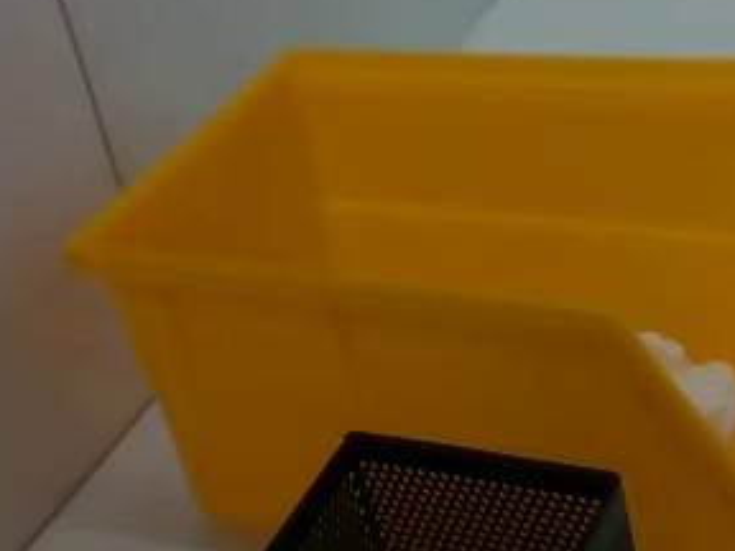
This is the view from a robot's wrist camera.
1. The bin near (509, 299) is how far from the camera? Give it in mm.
The bin near (509, 299) sits about 401 millimeters away.
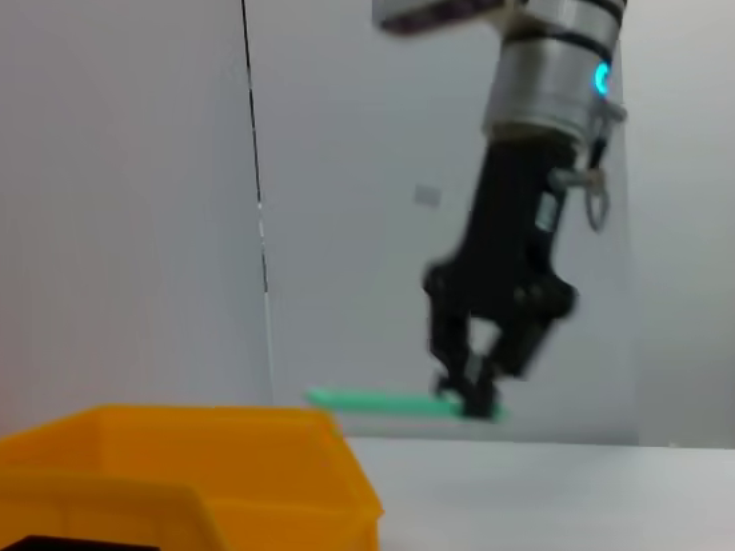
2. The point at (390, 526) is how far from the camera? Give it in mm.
The point at (390, 526) sits about 622 millimeters away.
